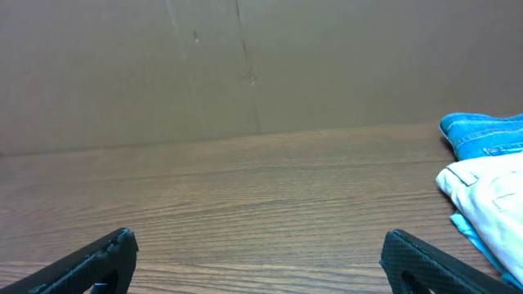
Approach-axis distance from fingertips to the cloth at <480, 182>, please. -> 7.2 in
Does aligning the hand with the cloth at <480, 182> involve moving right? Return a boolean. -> True
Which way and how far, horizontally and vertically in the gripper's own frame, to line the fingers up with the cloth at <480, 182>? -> Right: 9.8 in; down: 3.6 in
